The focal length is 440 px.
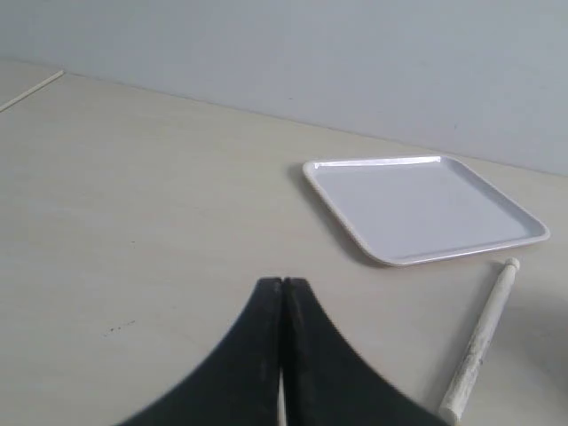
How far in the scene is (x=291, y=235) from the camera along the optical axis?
1.434 ft

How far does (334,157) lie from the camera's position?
60.1 centimetres

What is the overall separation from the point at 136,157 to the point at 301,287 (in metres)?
0.44

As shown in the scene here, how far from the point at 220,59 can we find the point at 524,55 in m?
0.42

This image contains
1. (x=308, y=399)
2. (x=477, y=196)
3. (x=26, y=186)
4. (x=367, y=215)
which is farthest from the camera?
(x=477, y=196)

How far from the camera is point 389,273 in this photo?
0.41 metres

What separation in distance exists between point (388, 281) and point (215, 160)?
10.04 inches

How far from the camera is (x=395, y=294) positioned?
392mm

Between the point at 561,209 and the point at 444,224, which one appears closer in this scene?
the point at 444,224

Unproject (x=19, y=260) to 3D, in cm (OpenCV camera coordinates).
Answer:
(-20.9, 5.3, 35.1)

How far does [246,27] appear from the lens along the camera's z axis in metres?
0.62

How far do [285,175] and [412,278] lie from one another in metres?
0.20

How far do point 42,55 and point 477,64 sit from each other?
0.64 meters

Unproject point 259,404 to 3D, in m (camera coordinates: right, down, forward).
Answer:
(-0.003, 0.030, 0.063)

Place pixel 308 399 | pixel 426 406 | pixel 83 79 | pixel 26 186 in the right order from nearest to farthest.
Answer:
pixel 308 399
pixel 426 406
pixel 26 186
pixel 83 79

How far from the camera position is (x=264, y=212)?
1.517 feet

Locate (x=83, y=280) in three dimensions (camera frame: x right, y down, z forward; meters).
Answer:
(-0.155, 0.069, 0.345)

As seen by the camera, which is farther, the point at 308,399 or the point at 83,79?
the point at 83,79

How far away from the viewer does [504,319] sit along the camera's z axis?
1.278 feet

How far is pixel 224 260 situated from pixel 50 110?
349mm

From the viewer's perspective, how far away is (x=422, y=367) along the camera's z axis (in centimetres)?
33.0

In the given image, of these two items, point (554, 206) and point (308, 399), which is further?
point (554, 206)

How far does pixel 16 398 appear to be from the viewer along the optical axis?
0.26m
